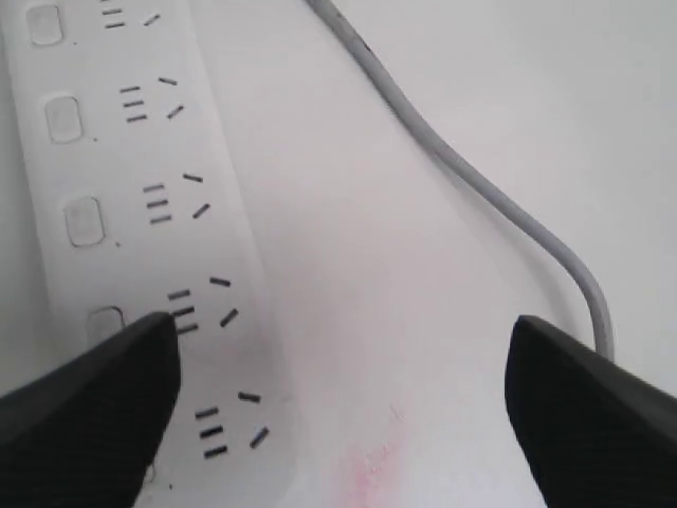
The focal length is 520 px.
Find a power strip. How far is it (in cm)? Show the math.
Pixel: (144, 233)
Edge pixels: (46, 276), (247, 227)
Size in the image = √((247 - 46)² + (276 - 227)²) = 207 px
True size ≈ 7.2 cm
Distance = focal length × true size / size in the image = 520 × 7.2 / 207 = 18.1 cm
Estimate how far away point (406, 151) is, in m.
0.25
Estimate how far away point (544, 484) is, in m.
0.10
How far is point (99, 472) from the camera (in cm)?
8.6
